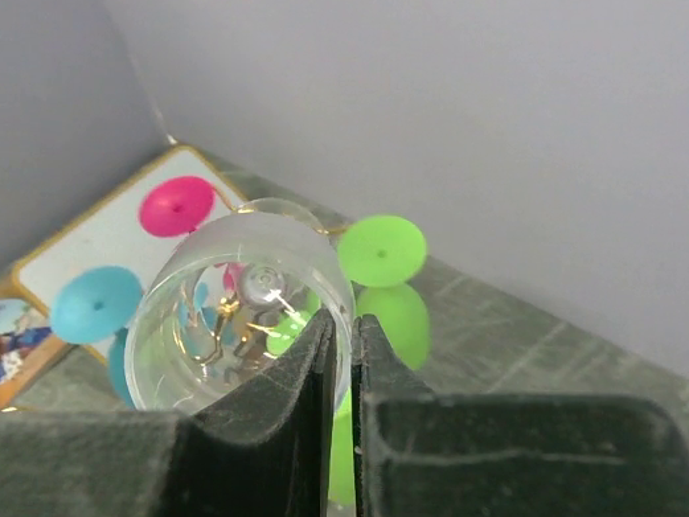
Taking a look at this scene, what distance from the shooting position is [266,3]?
0.634 meters

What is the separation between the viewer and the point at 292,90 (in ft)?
2.353

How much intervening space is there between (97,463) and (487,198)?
628 mm

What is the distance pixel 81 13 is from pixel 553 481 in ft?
3.221

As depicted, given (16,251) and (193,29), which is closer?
(193,29)

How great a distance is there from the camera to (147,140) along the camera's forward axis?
39.95 inches

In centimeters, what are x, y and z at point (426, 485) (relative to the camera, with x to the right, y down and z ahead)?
(0.5, 1.4, 3.1)

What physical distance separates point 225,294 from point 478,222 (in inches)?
21.04

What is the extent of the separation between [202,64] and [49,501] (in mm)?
860

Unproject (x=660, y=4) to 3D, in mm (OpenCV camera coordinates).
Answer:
(234, -188, 370)

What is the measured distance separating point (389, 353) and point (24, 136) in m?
0.911

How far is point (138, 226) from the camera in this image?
2.373ft

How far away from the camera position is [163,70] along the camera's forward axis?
2.934ft

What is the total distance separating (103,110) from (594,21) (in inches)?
31.72

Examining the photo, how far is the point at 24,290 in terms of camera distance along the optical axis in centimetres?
65.1

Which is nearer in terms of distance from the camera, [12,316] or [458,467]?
[458,467]

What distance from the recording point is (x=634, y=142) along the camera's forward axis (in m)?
0.457

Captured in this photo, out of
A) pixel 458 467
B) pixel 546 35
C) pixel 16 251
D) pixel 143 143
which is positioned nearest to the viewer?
pixel 458 467

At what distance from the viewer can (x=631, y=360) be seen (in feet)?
2.088

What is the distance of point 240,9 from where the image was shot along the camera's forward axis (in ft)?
2.201

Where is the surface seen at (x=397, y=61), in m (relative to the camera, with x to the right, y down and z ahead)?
(0.059, -0.218, 0.572)

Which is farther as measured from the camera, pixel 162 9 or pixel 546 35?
pixel 162 9

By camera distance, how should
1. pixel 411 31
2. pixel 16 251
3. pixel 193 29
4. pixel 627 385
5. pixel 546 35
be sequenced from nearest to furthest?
pixel 546 35 < pixel 411 31 < pixel 627 385 < pixel 193 29 < pixel 16 251
